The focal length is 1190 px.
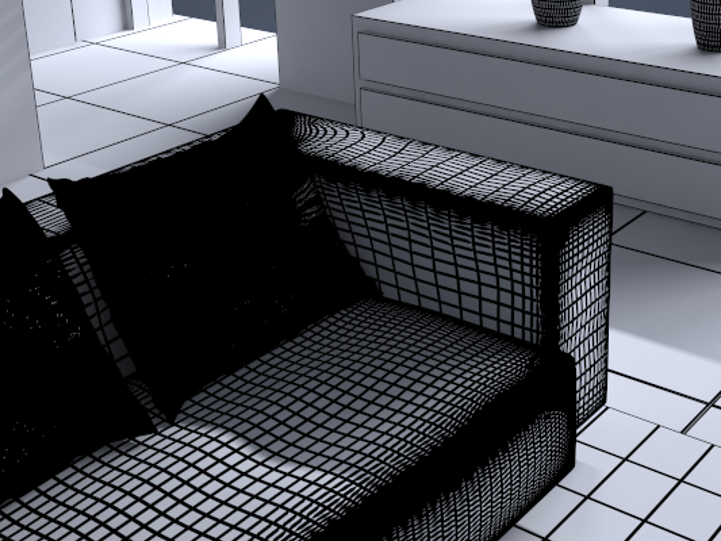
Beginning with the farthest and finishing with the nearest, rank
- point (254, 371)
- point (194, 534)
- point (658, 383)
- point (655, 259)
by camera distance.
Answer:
1. point (655, 259)
2. point (658, 383)
3. point (254, 371)
4. point (194, 534)

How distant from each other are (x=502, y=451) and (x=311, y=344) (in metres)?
0.45

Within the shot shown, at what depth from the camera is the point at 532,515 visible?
2.25 m

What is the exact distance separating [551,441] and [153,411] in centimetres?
68

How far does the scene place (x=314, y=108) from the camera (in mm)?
4510

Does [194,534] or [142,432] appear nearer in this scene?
[194,534]

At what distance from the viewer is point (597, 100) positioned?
344 cm

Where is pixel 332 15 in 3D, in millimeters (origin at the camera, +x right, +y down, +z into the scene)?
(-110, -963, 4455)

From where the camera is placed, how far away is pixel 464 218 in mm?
2199

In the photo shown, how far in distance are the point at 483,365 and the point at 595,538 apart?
1.23 ft

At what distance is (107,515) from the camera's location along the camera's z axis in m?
1.82

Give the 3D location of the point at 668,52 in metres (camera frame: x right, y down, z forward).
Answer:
(0.91, -0.64, 3.42)

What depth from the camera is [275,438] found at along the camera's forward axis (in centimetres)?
198

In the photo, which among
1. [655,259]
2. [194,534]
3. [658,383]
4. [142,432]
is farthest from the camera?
[655,259]

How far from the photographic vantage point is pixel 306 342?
2275mm

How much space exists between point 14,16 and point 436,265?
2.09 m

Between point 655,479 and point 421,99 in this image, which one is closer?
point 655,479

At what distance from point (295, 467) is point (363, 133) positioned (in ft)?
2.94

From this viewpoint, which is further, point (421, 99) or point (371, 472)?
point (421, 99)

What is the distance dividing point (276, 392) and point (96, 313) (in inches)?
13.7

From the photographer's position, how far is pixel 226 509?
1.81 metres

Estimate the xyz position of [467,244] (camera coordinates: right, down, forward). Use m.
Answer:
(0.20, -0.05, 2.21)

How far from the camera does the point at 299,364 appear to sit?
7.20 ft
